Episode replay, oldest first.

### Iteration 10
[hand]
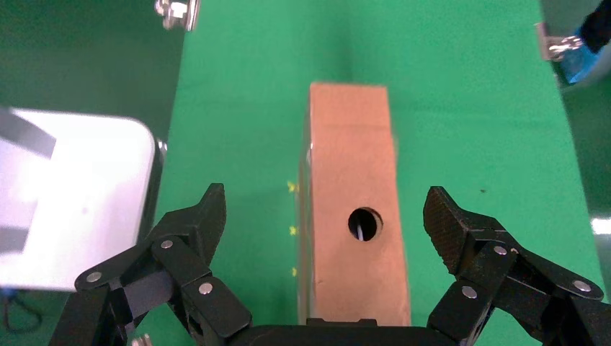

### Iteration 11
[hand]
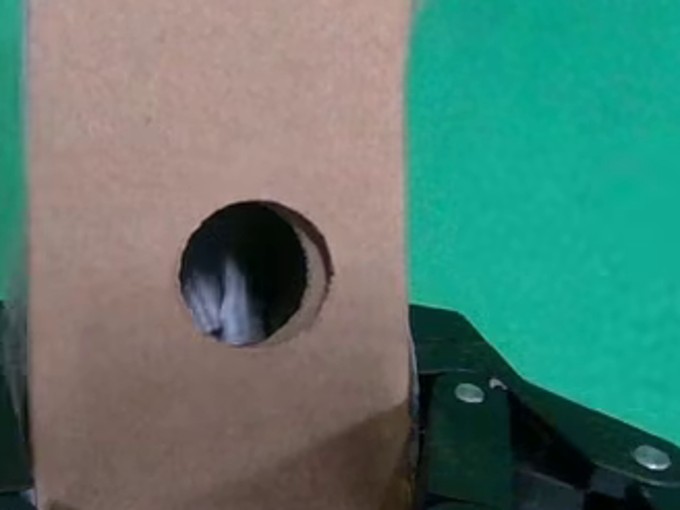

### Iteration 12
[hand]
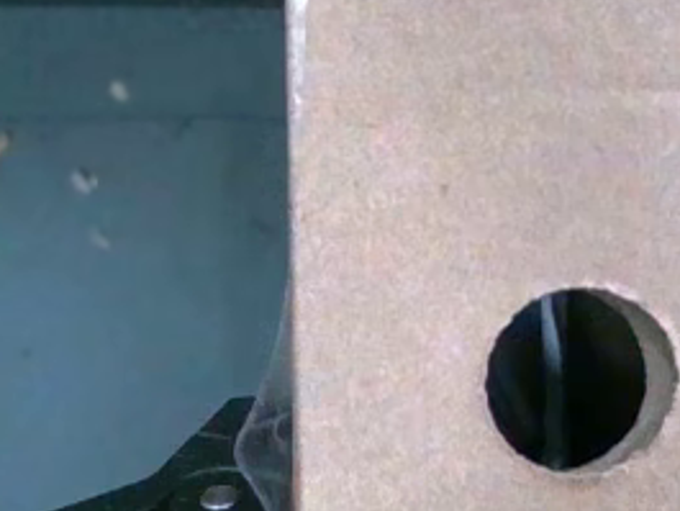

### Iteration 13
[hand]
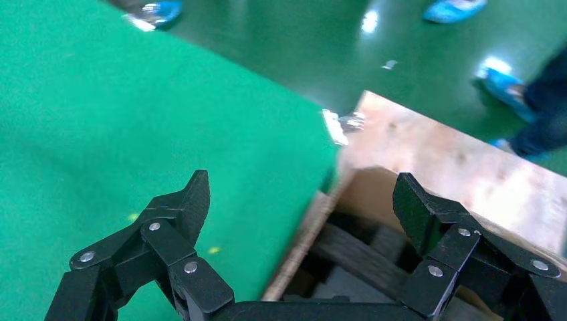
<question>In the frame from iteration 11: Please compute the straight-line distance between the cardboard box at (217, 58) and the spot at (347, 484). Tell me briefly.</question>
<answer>0.059 metres</answer>
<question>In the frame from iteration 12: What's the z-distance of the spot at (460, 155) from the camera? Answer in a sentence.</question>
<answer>I'd estimate 0.117 metres.</answer>
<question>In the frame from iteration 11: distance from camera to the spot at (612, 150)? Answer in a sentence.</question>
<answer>It's roughly 0.388 metres from the lens.</answer>
